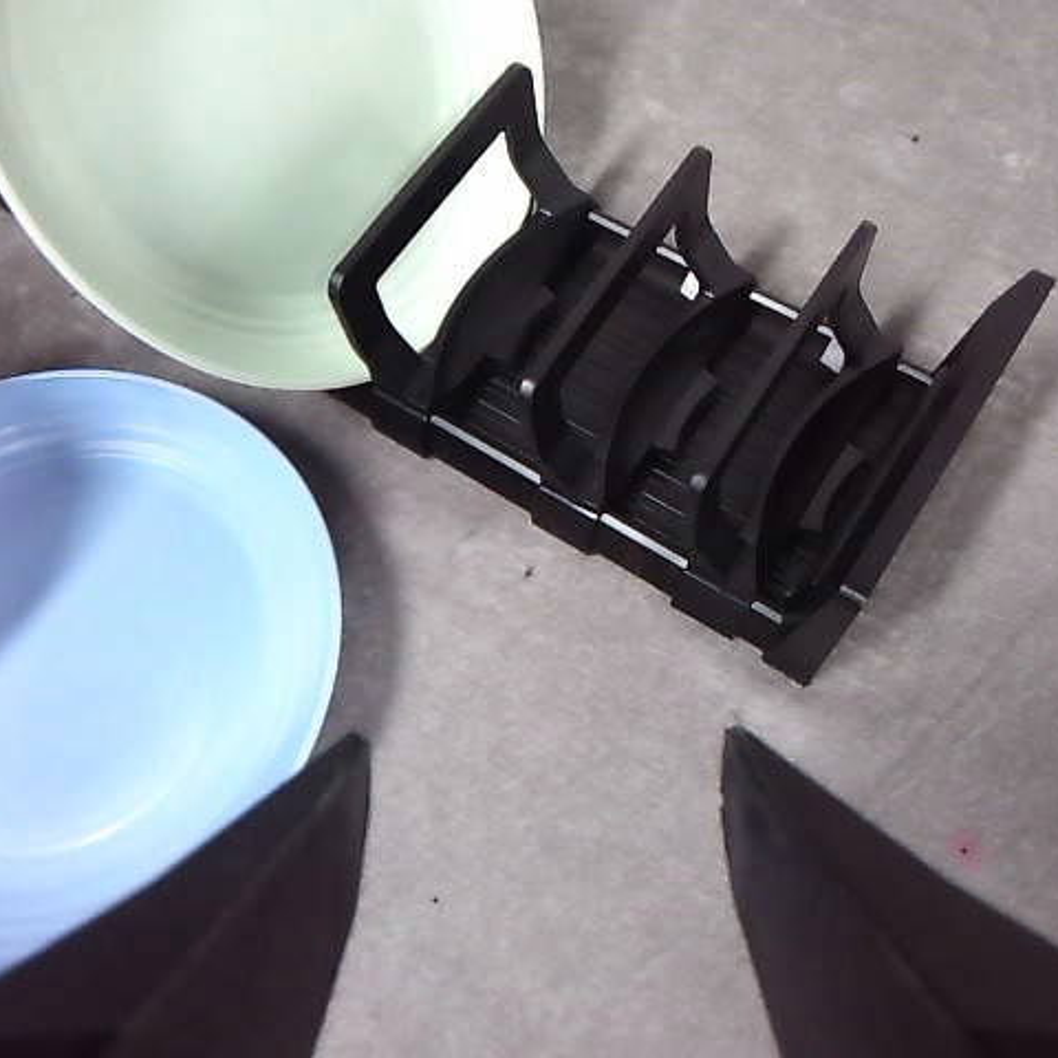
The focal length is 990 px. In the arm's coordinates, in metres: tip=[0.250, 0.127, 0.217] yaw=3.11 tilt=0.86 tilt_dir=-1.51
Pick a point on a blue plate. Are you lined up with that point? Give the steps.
Blue plate: pixel (84, 596)
Spot straight below the gripper: (601, 929)
Error right in the image: about -0.172 m
Error up in the image: about 0.103 m
Image right, in the arm's axes = (cos(yaw), sin(yaw)) = (cos(3.11), sin(3.11)) = (-1.000, 0.032)
Image up, in the arm's axes = (-sin(yaw), cos(yaw)) = (-0.032, -1.000)
Move = error right * image right + error up * image up = -0.172 * (-1.000, 0.032) + 0.103 * (-0.032, -1.000) = (0.169, -0.109) m
Target = tip + move = (0.250, 0.127) + (0.169, -0.109) = (0.419, 0.018) m
Length of the move = sqrt(0.169^2 + (-0.109)^2) = 0.201 m
Lined up (within 0.02 m)? 0.201 >= 0.02, so no
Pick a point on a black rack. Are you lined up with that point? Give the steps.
Black rack: pixel (677, 384)
Spot straight below the gripper: (601, 929)
Error right in the image: about 0.031 m
Error up in the image: about 0.173 m
Image right, in the arm's axes = (cos(yaw), sin(yaw)) = (cos(3.11), sin(3.11)) = (-1.000, 0.032)
Image up, in the arm's axes = (-sin(yaw), cos(yaw)) = (-0.032, -1.000)
Move = error right * image right + error up * image up = 0.031 * (-1.000, 0.032) + 0.173 * (-0.032, -1.000) = (-0.037, -0.172) m
Target = tip + move = (0.250, 0.127) + (-0.037, -0.172) = (0.213, -0.045) m
Length of the move = sqrt((-0.037)^2 + (-0.172)^2) = 0.176 m
Lined up (within 0.02 m)? 0.176 >= 0.02, so no
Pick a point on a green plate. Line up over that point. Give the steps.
Green plate: pixel (192, 153)
Spot straight below the gripper: (601, 929)
Error right in the image: about -0.120 m
Error up in the image: about 0.215 m
Image right, in the arm's axes = (cos(yaw), sin(yaw)) = (cos(3.11), sin(3.11)) = (-1.000, 0.032)
Image up, in the arm's axes = (-sin(yaw), cos(yaw)) = (-0.032, -1.000)
Move = error right * image right + error up * image up = -0.120 * (-1.000, 0.032) + 0.215 * (-0.032, -1.000) = (0.113, -0.219) m
Target = tip + move = (0.250, 0.127) + (0.113, -0.219) = (0.363, -0.092) m
Length of the move = sqrt(0.113^2 + (-0.219)^2) = 0.246 m
Lined up to begin with (within 0.02 m)? 0.246 >= 0.02, so no
